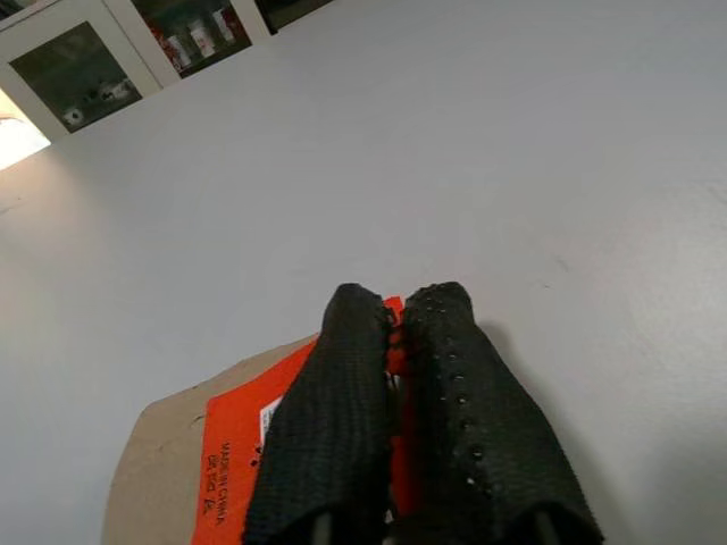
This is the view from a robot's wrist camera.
Which one is farther, camera-wise: pixel x=694, y=376 or pixel x=619, y=241?
[A] pixel x=694, y=376 [B] pixel x=619, y=241
Answer: B
Does pixel x=392, y=324 sit beyond the 6cm mark from the camera?
[A] No [B] Yes
Answer: B
What's the distance between pixel x=565, y=405 and pixel x=587, y=355?
Answer: 1.3cm.
Does pixel x=587, y=355 fall at a range of less than 6cm from the camera?
[A] Yes [B] No
Answer: B
Can you tell how far pixel x=565, y=405 is from the camera?
[A] 9.3cm [B] 15.8cm [C] 26.7cm [D] 5.5cm
Answer: A
